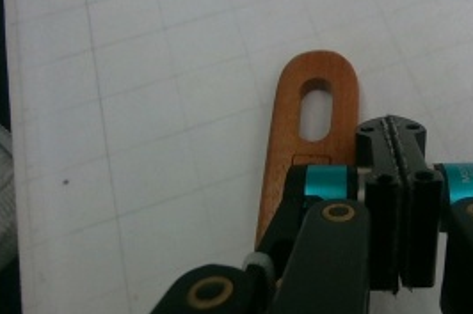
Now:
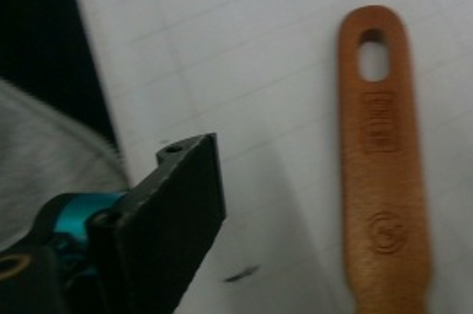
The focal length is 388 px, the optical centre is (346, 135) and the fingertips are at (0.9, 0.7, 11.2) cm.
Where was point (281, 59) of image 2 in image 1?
[214, 100]
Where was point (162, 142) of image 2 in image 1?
[64, 182]
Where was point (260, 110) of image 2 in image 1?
[179, 157]
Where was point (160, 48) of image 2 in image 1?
[83, 72]
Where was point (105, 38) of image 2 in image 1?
[24, 53]
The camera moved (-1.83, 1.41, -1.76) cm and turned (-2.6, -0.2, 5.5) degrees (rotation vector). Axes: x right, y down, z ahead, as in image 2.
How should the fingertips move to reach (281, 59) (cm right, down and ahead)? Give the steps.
Match in image 1: (214, 100)
Lens distortion: small
Without the rotation = (214, 100) rotated by (2.6, 0.2, -5.5) degrees = (211, 95)
Disparity in x = 211 − 281 = -70 px
Pixels from centre = 211 − 346 = -135 px
Depth = (focal length × move right − pixels from centre × move ahead) ÷ disparity = (388 × (-1.83) − (-135) × (-1.76)) ÷ (-70) = (-710.04 − 237.6) ÷ (-70) = -947.64 ÷ (-70) = 13.5 cm
Right of the camera = (x − centre x) × depth ÷ focal length = (281 − 346) × 13.5 ÷ 388 = -2.3 cm
Down from the camera = (y − centre y) × depth ÷ focal length = (59 − 135) × 13.5 ÷ 388 = -2.6 cm
From the fingertips = (right, down, depth) − fingertips = (-2.3, -2.6, 13.5) − (0.9, 0.7, 11.2) = (-3.2, -3.3, 2.3) cm
Between the fingers? no
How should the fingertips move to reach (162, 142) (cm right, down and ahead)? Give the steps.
Match in image 1: (64, 182)
Lens distortion: small
Without the rotation = (64, 182) rotated by (2.6, 0.2, -5.5) degrees = (73, 191)
Disparity in x = 73 − 162 = -89 px
Pixels from centre = 73 − 346 = -273 px
Depth = (focal length × move right − pixels from centre × move ahead) ÷ disparity = (388 × (-1.83) − (-273) × (-1.76)) ÷ (-89) = (-710.04 − 480.48) ÷ (-89) = -1190.52 ÷ (-89) = 13.4 cm
Right of the camera = (x − centre x) × depth ÷ focal length = (162 − 346) × 13.4 ÷ 388 = -6.4 cm
Down from the camera = (y − centre y) × depth ÷ focal length = (142 − 135) × 13.4 ÷ 388 = 0.2 cm
From the fingertips = (right, down, depth) − fingertips = (-6.4, 0.2, 13.4) − (0.9, 0.7, 11.2) = (-7.3, -0.5, 2.2) cm
Between the fingers? no
